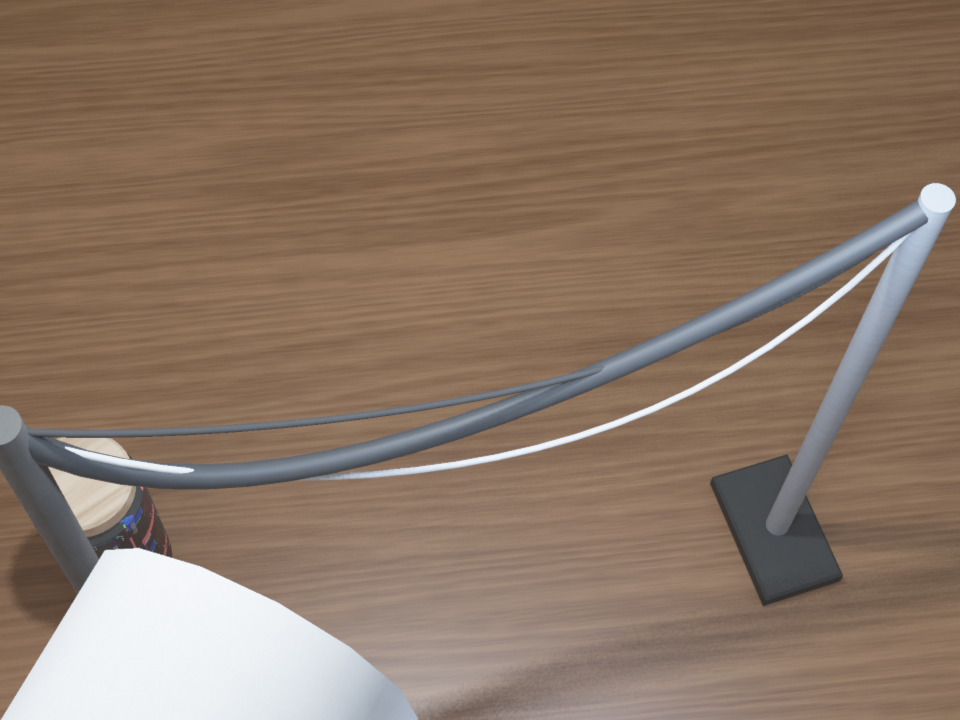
* **point column 700, row 682 depth from viewpoint:** 1028 mm
* **closer: point column 155, row 531 or point column 892, row 318:** point column 892, row 318
* **point column 155, row 531 → point column 667, row 385 length:** 370 mm
* **point column 667, row 385 distance to camera:** 1127 mm
* **point column 760, row 550 camera depth:** 1055 mm
* **depth at point column 800, row 579:** 1046 mm
* **range to point column 790, row 547:** 1056 mm
